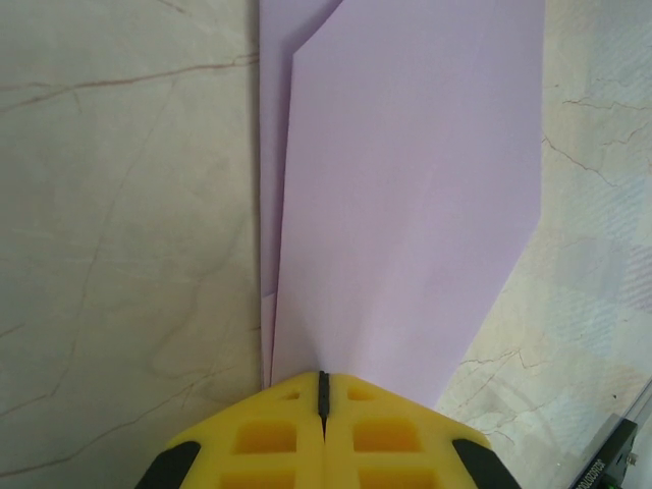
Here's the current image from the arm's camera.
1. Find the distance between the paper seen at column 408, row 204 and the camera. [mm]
approximately 100 mm
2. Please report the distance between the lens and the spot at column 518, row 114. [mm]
approximately 123 mm
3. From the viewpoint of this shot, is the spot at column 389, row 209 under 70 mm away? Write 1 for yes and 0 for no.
0
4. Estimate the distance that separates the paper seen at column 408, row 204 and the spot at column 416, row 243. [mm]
approximately 12 mm
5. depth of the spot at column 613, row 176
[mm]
approximately 192 mm
